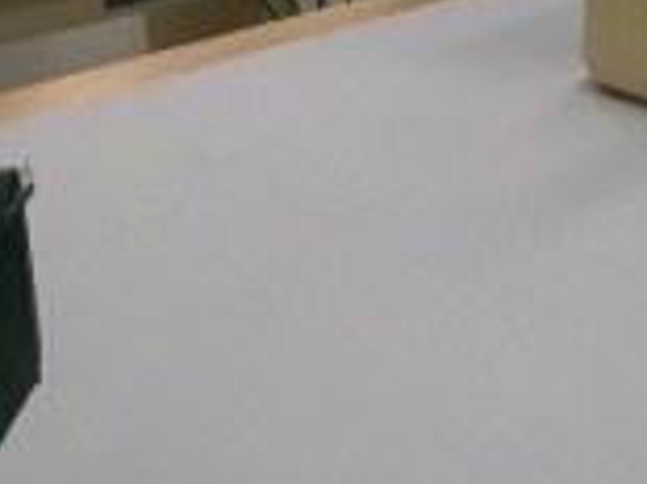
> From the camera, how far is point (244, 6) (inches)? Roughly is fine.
67 inches
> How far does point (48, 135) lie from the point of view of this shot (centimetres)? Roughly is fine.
40 centimetres
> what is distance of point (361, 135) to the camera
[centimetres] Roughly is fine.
39 centimetres
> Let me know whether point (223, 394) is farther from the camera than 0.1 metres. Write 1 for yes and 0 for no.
1
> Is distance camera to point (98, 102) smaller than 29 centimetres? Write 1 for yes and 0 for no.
0
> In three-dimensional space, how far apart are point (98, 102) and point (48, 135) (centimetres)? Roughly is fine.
4 centimetres
